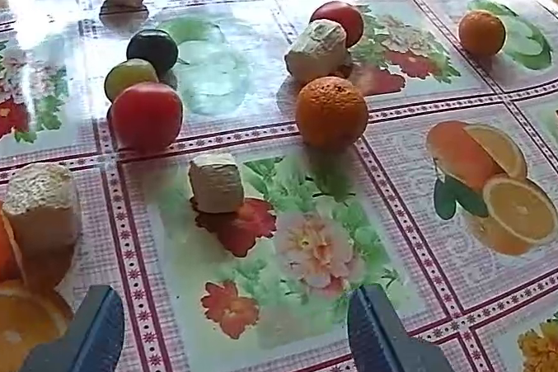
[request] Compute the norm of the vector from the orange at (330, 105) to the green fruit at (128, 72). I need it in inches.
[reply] About 3.9 inches apart.
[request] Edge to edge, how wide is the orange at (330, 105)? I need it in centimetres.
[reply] It's about 3.5 centimetres across.
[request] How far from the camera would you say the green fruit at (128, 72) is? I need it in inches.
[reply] Roughly 9.5 inches.
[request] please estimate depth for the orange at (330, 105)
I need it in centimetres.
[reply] I'd estimate 23.2 centimetres.
